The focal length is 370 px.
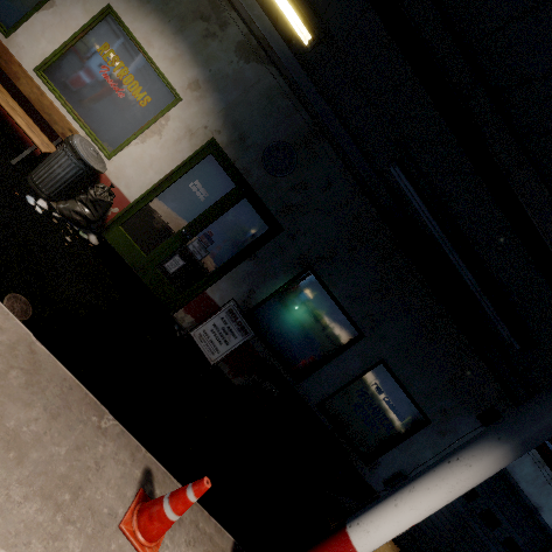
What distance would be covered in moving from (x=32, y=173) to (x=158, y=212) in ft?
6.28

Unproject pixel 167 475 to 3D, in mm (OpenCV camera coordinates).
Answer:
(-1114, 2018, 4021)

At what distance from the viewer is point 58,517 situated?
111 inches

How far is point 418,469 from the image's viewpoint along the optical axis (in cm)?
799

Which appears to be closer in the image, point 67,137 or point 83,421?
point 83,421

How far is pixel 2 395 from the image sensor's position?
297 centimetres

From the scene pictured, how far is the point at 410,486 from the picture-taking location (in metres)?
3.33

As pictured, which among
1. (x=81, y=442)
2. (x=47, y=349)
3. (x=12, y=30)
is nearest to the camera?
(x=81, y=442)

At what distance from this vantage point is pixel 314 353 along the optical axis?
7186mm

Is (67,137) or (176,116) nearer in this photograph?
(67,137)

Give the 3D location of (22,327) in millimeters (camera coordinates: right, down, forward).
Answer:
(-2359, 462, 3499)

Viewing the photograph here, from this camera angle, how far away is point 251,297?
6749mm

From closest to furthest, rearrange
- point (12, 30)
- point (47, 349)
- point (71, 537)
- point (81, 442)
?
point (71, 537), point (81, 442), point (47, 349), point (12, 30)

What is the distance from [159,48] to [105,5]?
3.22 feet

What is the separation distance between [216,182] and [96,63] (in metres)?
2.62

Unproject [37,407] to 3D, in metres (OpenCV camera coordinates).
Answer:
(-1.97, 1.07, 3.17)

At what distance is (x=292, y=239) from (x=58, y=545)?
15.9 ft

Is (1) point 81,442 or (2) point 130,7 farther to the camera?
(2) point 130,7

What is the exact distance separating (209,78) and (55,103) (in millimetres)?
2483

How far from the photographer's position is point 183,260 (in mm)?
6596

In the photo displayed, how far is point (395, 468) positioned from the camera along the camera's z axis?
26.1 feet

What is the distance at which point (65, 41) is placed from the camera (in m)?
5.37

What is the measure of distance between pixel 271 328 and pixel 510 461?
4347 mm
